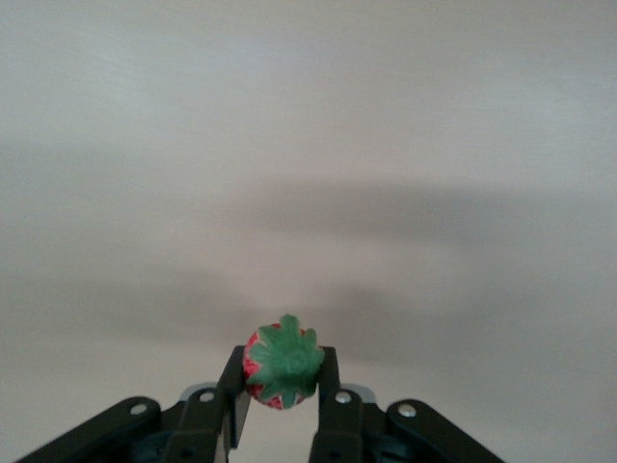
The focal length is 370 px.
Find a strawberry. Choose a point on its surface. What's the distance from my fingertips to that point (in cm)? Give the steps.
Where the fingertips would meet: at (286, 368), depth ≈ 16.4 cm
Strawberry: at (281, 373), depth ≈ 13.3 cm
Ahead = object depth - fingertip depth = 13.3 - 16.4 = -3.1 cm
Right of the fingertips ≈ 0.0 cm
Down from the fingertips ≈ -0.9 cm
Distance = √(ahead² + right² + down²) = √((-3.1)² + 0.0² + (-0.9)²) = 3.2 cm
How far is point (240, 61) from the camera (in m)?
0.200
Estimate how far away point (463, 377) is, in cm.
24.9
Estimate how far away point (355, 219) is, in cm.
22.2
